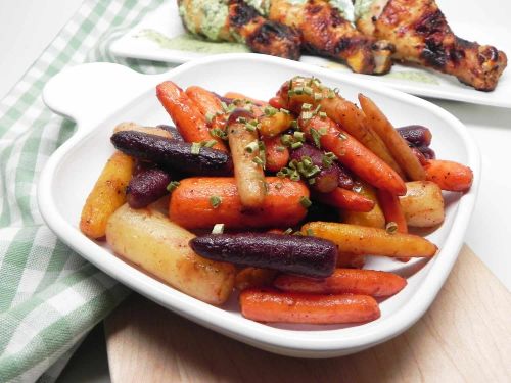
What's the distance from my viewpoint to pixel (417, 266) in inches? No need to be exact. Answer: 15 inches.
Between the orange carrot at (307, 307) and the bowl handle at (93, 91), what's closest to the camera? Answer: The orange carrot.
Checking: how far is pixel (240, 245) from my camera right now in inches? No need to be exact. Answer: 13 inches.
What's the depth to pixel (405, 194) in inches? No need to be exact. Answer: 15 inches.
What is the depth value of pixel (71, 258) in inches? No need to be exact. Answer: 16 inches.
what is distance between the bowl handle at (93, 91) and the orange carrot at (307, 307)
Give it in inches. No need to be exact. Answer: 7 inches.
